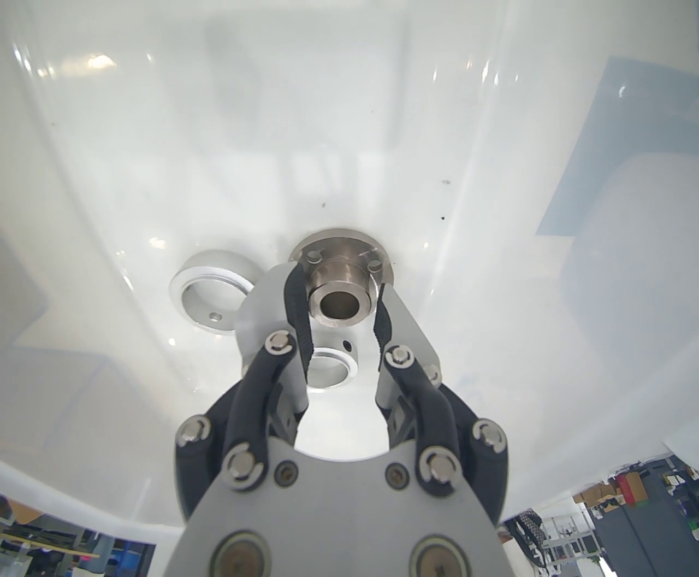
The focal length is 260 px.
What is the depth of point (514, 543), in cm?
168.8
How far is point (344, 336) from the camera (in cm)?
16.9
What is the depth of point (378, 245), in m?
0.13
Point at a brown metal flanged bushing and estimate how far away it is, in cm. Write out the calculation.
Position in the image: (345, 265)
Edge pixels: (328, 229), (362, 320)
Size in pixels = √((362 − 328)² + (320 − 229)²) = 97 px
Actual size ≈ 4.8 cm
Depth = focal length × actual size ÷ size in pixels = 260 × 4.8 ÷ 97 = 12.9 cm
